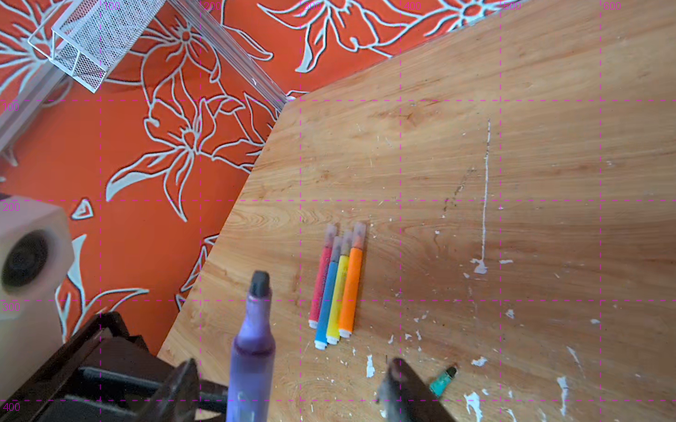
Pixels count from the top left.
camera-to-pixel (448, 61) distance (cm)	49.1
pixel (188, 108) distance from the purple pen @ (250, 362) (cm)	72.6
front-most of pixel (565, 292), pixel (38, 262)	pixel (38, 262)
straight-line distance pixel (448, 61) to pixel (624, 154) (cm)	27.0
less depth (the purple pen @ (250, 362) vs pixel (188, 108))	purple pen @ (250, 362)
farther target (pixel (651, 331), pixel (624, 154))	pixel (624, 154)
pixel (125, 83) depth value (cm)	59.0
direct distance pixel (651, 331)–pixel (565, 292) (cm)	4.5
